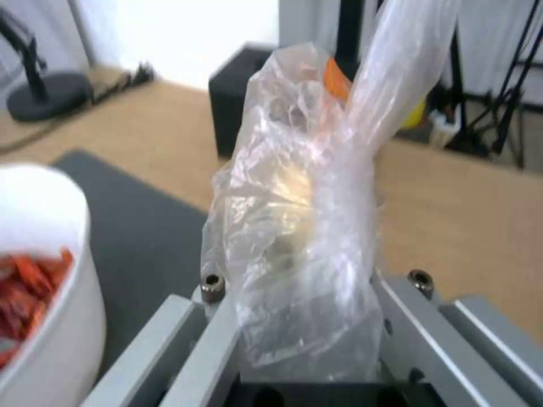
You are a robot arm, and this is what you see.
Tell me if the bowl at pixel [39, 282] is nearer to the camera than 20 centimetres. Reply YES or NO.
Answer: NO.
Give the depth of the spot at [125, 239] relative to the camera. [cm] A rough figure will do. Don't use digits.
Answer: Thirty-two centimetres.
Tell me the depth offset from the spot at [112, 252] to the spot at [139, 101]. [cm] A rough figure will do. Don't use digits.
Answer: Twenty-six centimetres.
Checking: how far is the spot at [196, 118] from my camera right now (cm)? A rough figure will do. Don't use digits.
Answer: Fifty-two centimetres.
